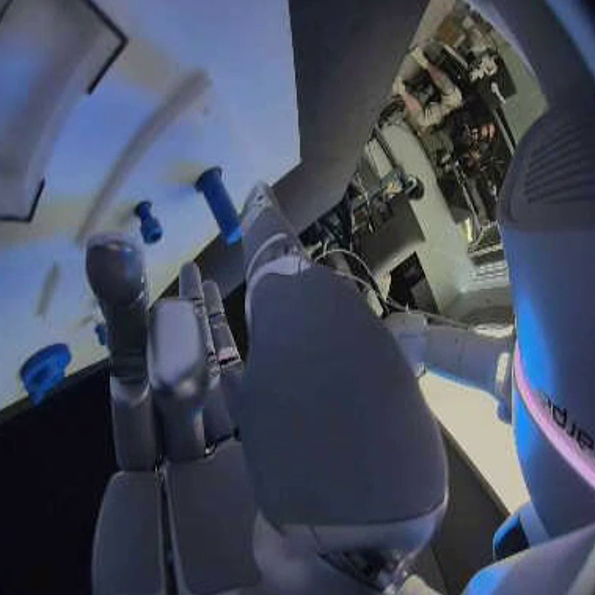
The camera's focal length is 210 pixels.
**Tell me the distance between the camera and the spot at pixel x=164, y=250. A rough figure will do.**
17 cm

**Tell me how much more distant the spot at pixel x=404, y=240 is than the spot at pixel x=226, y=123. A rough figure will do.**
130 cm

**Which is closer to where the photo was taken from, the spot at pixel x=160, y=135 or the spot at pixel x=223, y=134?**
the spot at pixel x=160, y=135

